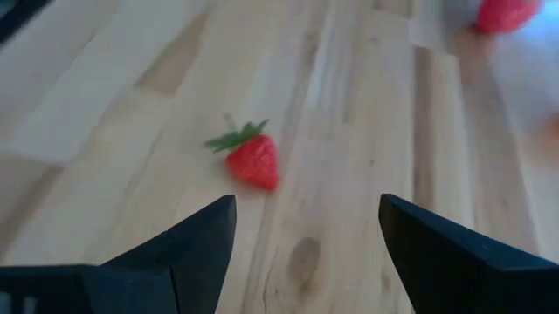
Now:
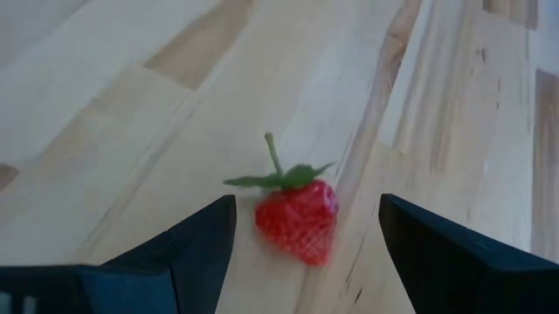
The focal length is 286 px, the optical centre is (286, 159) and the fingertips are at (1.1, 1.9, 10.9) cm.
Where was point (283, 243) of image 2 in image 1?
[245, 177]
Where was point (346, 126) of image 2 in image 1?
[281, 102]
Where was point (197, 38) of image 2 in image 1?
[168, 61]
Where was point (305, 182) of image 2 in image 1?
[253, 136]
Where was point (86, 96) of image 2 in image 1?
[95, 115]
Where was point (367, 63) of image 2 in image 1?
[291, 59]
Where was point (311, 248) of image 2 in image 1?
[263, 176]
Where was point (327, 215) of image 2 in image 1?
[270, 153]
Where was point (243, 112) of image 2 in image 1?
[207, 104]
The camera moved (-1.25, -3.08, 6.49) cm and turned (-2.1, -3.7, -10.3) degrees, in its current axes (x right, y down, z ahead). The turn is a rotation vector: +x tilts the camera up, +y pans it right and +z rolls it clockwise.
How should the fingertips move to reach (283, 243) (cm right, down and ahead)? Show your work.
Match in image 1: (245, 177)
Lens distortion: small
With the camera's turn undone = (245, 177) rotated by (2.1, 3.7, 10.3) degrees = (262, 161)
Disparity in y = 161 - 243 = -82 px
Pixels from centre = 161 - 159 = 2 px
Depth = (focal length * move down - pixels from centre * move ahead) / disparity = (286 * (-3.08) - 2 * 6.49) / (-82) = (-880.88 - 12.98) / (-82) = -893.86 / (-82) = 10.9 cm
Right of the camera = (x - centre x) * depth / focal length = (283 - 286) * 10.9 / 286 = -0.1 cm
Down from the camera = (y - centre y) * depth / focal length = (243 - 159) * 10.9 / 286 = 3.2 cm
From the fingertips = (right, down, depth) - fingertips = (-0.1, 3.2, 10.9) - (1.1, 1.9, 10.9) = (-1.2, 1.3, 0.0) cm
Would the fingertips close on that exact spot? maybe
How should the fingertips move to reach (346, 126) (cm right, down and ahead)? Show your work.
Match in image 1: (281, 102)
Lens distortion: small
With the camera's turn undone = (281, 102) rotated by (2.1, 3.7, 10.3) degrees = (311, 93)
Disparity in x = 311 - 346 = -35 px
Pixels from centre = 311 - 286 = 25 px
Depth = (focal length * move right - pixels from centre * move ahead) / disparity = (286 * (-1.25) - 25 * 6.49) / (-35) = (-357.5 - 162.25) / (-35) = -519.75 / (-35) = 14.8 cm
Right of the camera = (x - centre x) * depth / focal length = (346 - 286) * 14.8 / 286 = 3.1 cm
Down from the camera = (y - centre y) * depth / focal length = (126 - 159) * 14.8 / 286 = -1.7 cm
From the fingertips = (right, down, depth) - fingertips = (3.1, -1.7, 14.8) - (1.1, 1.9, 10.9) = (2.0, -3.6, 3.9) cm
Would the fingertips close on that exact spot? no
